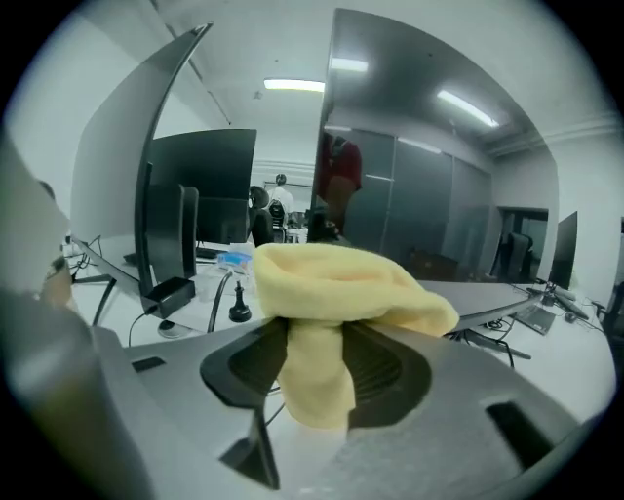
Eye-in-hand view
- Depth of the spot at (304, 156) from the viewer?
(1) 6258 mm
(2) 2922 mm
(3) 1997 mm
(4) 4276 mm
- (2) 2922 mm
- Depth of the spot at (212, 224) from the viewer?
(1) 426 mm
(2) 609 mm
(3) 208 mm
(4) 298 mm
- (1) 426 mm
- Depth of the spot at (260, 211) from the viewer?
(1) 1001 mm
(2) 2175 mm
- (1) 1001 mm
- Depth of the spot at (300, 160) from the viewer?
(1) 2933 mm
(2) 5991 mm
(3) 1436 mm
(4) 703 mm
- (1) 2933 mm
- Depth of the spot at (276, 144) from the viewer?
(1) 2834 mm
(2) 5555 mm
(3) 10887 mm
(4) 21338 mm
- (1) 2834 mm
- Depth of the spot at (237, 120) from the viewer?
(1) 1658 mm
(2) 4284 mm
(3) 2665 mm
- (3) 2665 mm
